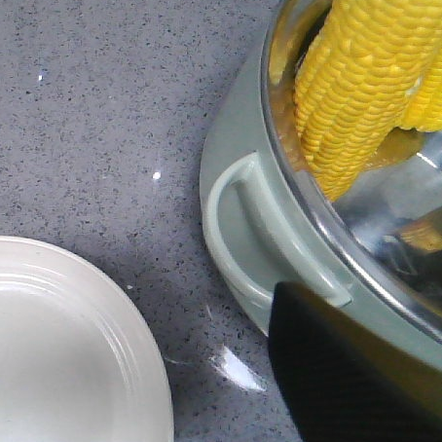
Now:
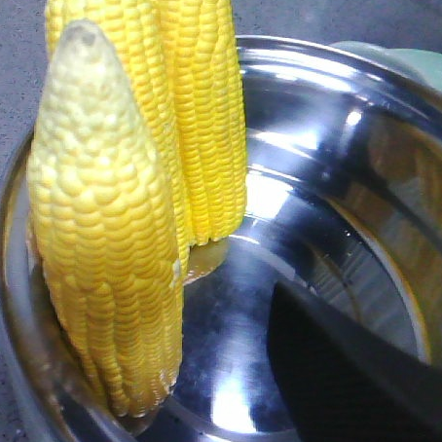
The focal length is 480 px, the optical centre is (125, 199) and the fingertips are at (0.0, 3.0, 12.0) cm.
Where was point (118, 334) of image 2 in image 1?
[345, 109]
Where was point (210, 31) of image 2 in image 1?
out of view
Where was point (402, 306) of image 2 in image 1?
out of view
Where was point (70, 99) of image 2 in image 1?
out of view
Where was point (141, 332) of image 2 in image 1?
[360, 119]
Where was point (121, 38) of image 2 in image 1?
out of view
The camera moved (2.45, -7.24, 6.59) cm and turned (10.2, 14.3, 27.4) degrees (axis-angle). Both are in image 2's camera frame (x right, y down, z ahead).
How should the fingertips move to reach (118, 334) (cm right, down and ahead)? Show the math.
Match in image 1: (345, 109)
Lens distortion: small
Corrected for the turn = (345, 109) rotated by (-10.2, -14.3, -27.4) degrees = (173, 140)
Shift in y = 140 − 334 = -194 px
Pixels from centre = 140 − 199 = -59 px
Depth = (focal length × move down − pixels from centre × move ahead) / shift = (480 × (-7.24) − (-59) × 6.59) / (-194) = (-3475.2 − (-388.81)) / (-194) = -3086.39 / (-194) = 15.9 cm
Right of the camera = (x − centre x) × depth / focal length = (118 − 125) × 15.9 / 480 = -0.2 cm
Down from the camera = (y − centre y) × depth / focal length = (334 − 199) × 15.9 / 480 = 4.5 cm
Offset = (right, down, depth) − fingertips = (-0.2, 4.5, 15.9) − (0.0, 3.0, 12.0) = (-0.2, 1.5, 3.9) cm
Between the fingers? no
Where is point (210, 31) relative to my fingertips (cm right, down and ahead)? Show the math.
Match in image 1: out of view, so can't triangulate
Depth by eye ≈ 19.5 cm
Right of the camera = (x − centre x) × depth / focal length = (210 − 125) × 19.5 / 480 = 3.5 cm
Down from the camera = (y − centre y) × depth / focal length = (31 − 199) × 19.5 / 480 = -6.8 cm
Offset = (right, down, depth) − fingertips = (3.5, -6.8, 19.5) − (0.0, 3.0, 12.0) = (3.5, -9.8, 7.5) cm
Between the fingers? no
